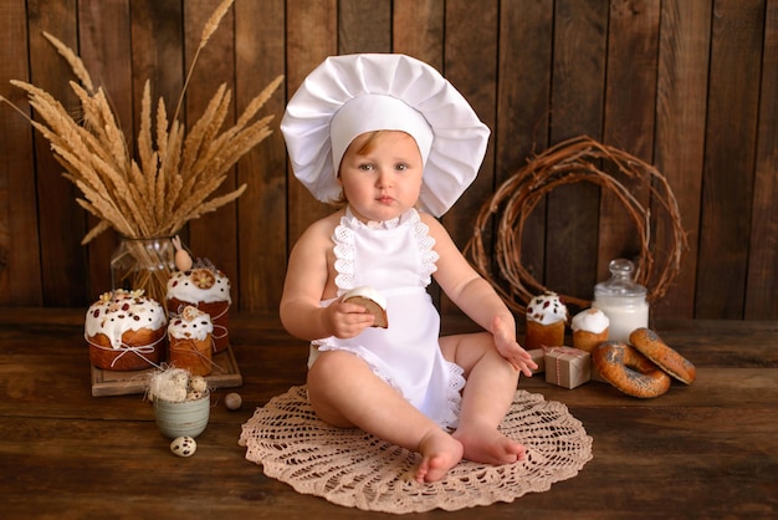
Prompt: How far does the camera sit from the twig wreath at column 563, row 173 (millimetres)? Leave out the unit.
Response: 2415

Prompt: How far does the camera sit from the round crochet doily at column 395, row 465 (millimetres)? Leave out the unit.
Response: 1773

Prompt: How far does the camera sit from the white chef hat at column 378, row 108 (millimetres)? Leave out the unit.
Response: 1864

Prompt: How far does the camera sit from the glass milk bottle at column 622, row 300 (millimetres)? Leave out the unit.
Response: 2210

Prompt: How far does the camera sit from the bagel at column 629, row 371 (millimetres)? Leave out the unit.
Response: 2041

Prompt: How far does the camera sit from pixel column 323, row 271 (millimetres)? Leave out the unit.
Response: 1924

